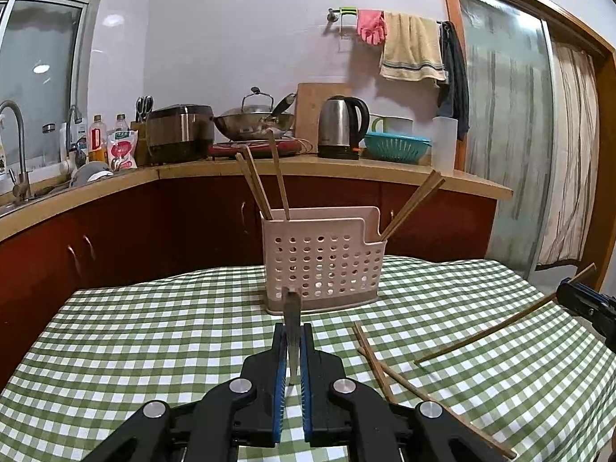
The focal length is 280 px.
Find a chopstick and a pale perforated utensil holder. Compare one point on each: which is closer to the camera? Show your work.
Chopstick: at (433, 180), depth ≈ 32.3 cm
Pale perforated utensil holder: at (324, 252), depth ≈ 37.7 cm
Depths: 32.3 < 37.7
Closer: chopstick
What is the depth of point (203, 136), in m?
0.960
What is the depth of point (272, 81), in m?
1.121
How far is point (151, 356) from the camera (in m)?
0.312
